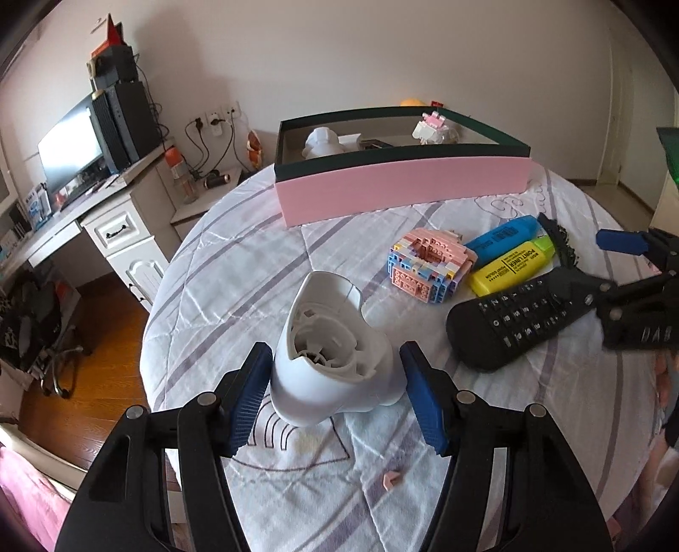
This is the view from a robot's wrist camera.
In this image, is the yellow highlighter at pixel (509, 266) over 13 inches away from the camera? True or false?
false
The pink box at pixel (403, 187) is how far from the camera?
The distance from the camera to the pink box at pixel (403, 187) comes out to 8.7 inches.
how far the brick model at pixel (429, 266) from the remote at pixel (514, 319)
The actual distance between the brick model at pixel (429, 266) and the remote at pixel (514, 319) is close to 2.4 inches.
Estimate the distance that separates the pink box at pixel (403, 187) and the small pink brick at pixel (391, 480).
Between the pink box at pixel (403, 187) and the small pink brick at pixel (391, 480), the distance is 8.7 inches.
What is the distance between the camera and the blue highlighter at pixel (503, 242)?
Looking through the camera, the blue highlighter at pixel (503, 242) is about 6.5 inches away.
